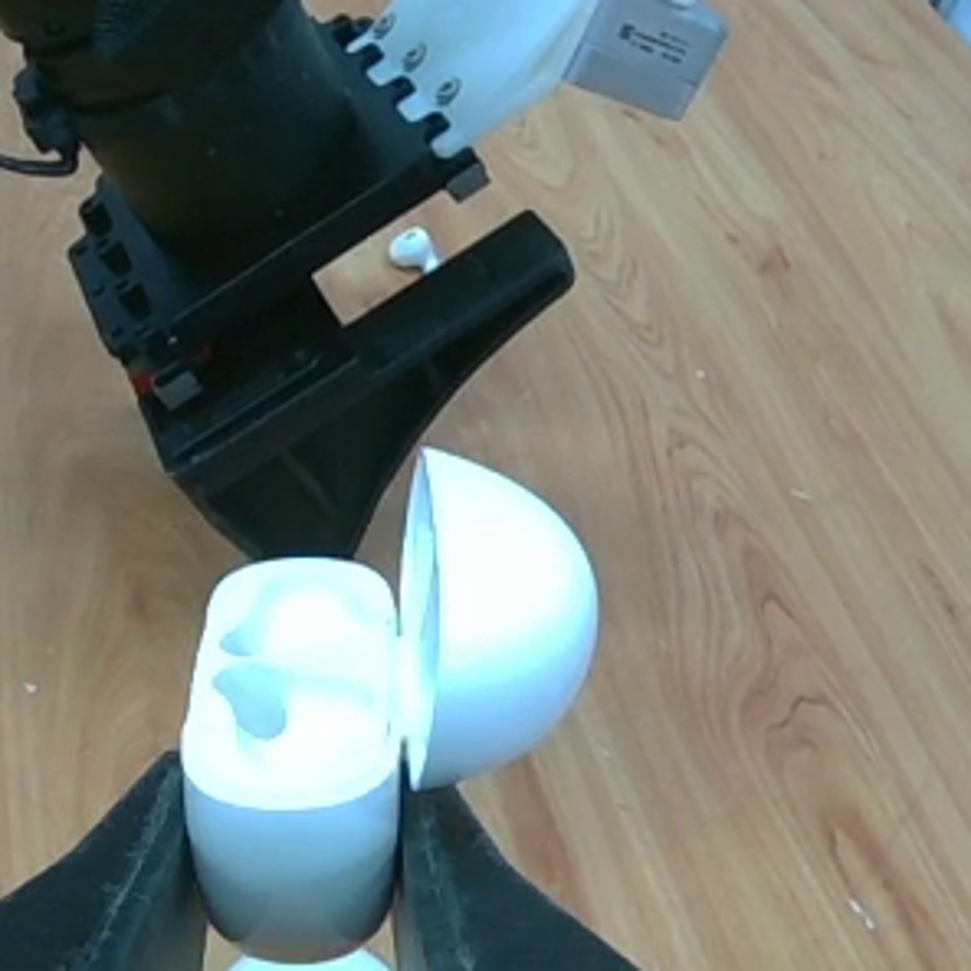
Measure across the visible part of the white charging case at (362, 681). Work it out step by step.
Real span ≈ 4.8 cm
Endpoints: (198, 869), (529, 492)
Span in pixels = sqrt((529 - 198)^2 + (869 - 492)^2) = 502 px
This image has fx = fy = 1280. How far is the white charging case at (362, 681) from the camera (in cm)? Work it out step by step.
Depth = focal length * real span / span in pixels = 1280 * 4.8 / 502 = 12.2 cm
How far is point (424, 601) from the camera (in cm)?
12.3
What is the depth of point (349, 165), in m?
0.285
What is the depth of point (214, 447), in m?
0.283
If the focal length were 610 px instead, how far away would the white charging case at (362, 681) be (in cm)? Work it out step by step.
Depth = focal length * real span / span in pixels = 610 * 4.8 / 502 = 5.8 cm
